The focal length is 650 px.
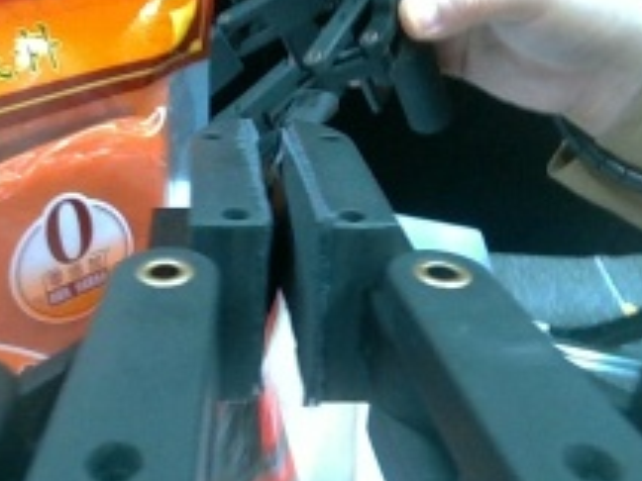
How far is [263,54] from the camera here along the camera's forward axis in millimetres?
306

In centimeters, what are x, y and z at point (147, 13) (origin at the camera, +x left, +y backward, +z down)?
(4.5, -15.9, -5.9)

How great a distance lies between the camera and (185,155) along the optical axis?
0.183 m

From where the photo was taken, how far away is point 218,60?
11.62 inches

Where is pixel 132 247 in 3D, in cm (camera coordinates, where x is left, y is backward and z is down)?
(5.3, -17.4, 0.2)

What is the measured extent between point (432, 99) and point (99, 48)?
0.782ft

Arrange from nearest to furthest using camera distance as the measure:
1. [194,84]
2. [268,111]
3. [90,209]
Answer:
[90,209]
[194,84]
[268,111]

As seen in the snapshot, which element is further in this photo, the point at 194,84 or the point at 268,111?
the point at 268,111

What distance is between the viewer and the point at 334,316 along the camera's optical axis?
9.0cm

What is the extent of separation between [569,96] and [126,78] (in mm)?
251

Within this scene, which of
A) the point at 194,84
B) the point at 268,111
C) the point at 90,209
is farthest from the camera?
the point at 268,111

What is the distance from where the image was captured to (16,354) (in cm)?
15.9

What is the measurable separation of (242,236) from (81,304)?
0.100 metres

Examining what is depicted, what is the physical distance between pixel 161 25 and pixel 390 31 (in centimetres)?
11.7

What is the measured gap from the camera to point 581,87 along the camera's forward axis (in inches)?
13.14

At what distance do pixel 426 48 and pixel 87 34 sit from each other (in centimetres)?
22.1

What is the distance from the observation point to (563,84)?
33.5cm

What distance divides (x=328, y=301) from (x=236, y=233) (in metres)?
0.016

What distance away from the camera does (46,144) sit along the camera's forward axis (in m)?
0.147

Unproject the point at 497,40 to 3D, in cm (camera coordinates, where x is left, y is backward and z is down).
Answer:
(-8.3, -31.9, -9.6)

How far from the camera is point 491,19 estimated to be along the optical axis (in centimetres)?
28.8

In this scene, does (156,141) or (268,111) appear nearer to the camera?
(156,141)
